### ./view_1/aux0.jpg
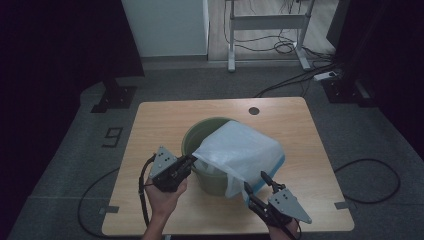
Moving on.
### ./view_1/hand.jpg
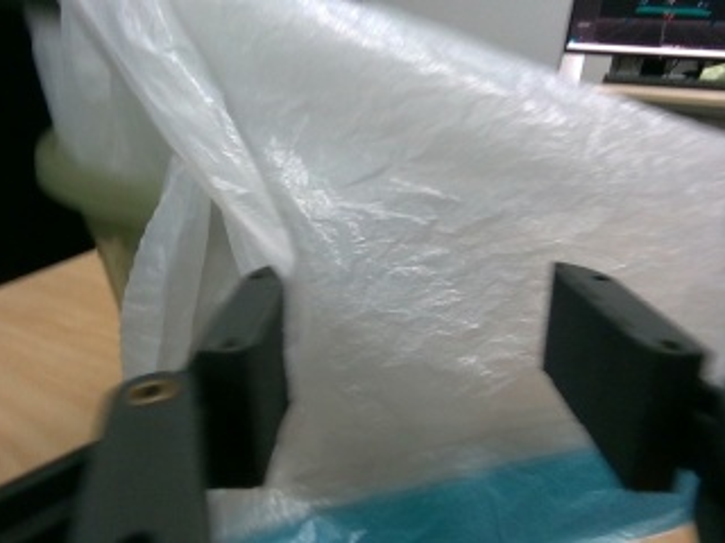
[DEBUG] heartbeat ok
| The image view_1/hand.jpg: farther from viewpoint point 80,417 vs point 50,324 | point 50,324 |
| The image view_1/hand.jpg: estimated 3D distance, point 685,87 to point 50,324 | 171.5 cm |
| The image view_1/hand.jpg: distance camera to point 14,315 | 44.3 cm |
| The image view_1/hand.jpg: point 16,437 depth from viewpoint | 31.6 cm |
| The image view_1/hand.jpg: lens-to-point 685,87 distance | 144.4 cm |
